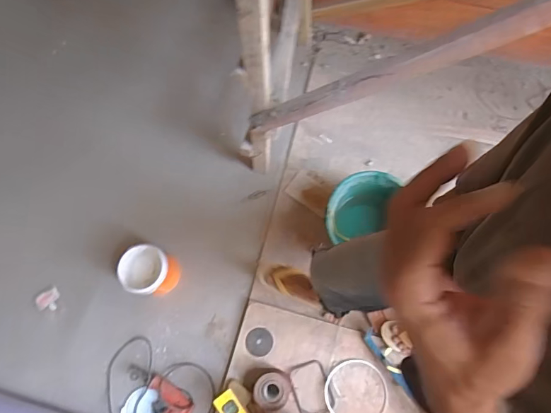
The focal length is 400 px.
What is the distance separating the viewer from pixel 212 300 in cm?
143.8

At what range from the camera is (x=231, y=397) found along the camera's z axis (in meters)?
1.15

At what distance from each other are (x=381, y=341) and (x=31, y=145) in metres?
1.75

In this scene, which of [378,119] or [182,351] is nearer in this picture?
[182,351]

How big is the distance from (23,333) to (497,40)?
65.78 inches

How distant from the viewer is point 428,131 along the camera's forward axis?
1504mm

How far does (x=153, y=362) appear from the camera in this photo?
1.39 metres

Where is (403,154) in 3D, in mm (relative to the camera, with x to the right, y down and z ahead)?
(492, -199, 1496)

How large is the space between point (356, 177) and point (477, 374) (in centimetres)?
110.5

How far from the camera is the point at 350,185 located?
127.0 cm

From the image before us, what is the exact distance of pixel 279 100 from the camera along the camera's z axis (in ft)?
3.91

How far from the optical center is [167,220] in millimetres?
1470

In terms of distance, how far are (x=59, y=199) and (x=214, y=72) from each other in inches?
31.71

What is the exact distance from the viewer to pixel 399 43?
5.309 feet

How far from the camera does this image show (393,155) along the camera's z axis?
4.917 feet

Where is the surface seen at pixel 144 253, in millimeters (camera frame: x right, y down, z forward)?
(-435, 158, 1367)

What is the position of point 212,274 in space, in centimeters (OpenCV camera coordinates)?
(-22.6, 24.6, 146.8)

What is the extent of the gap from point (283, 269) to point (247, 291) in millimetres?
211

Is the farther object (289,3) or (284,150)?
(284,150)

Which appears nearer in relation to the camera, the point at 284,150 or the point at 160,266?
the point at 160,266

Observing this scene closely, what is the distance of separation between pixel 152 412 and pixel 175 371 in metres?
0.14
